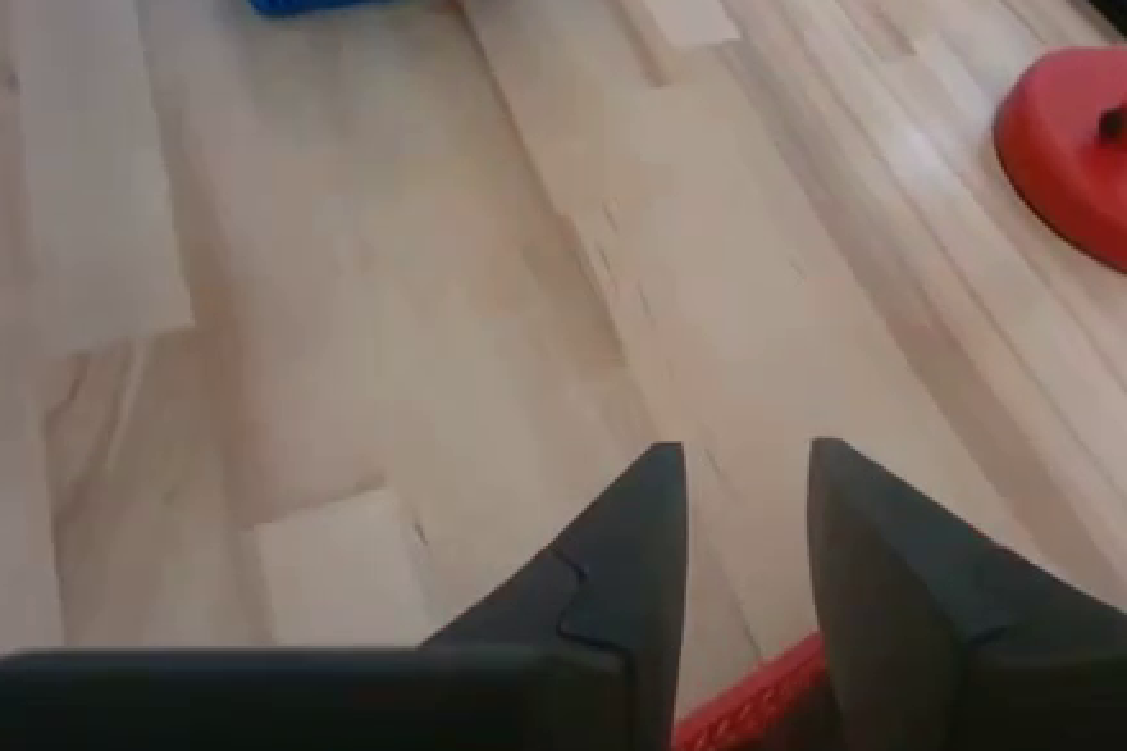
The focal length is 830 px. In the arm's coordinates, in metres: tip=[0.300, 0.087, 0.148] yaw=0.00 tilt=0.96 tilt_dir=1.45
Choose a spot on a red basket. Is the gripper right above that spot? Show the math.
Red basket: pixel (741, 713)
Spot straight below the gripper: (619, 700)
Error right in the image ≈ 0.024 m
Error up in the image ≈ -0.011 m
Image right, in the arm's axes = (cos(yaw), sin(yaw)) = (cos(0.00), sin(0.00)) = (1.000, 0.000)
Image up, in the arm's axes = (-sin(yaw), cos(yaw)) = (0.000, 1.000)
Move = error right * image right + error up * image up = 0.024 * (1.000, 0.000) + (-0.011) * (0.000, 1.000) = (0.024, -0.011) m
Target = tip + move = (0.300, 0.087) + (0.024, -0.011) = (0.324, 0.076) m
Distance to move = sqrt(0.024^2 + (-0.011)^2) = 0.026 m
Lined up (within 0.02 m)? 0.026 >= 0.02, so no
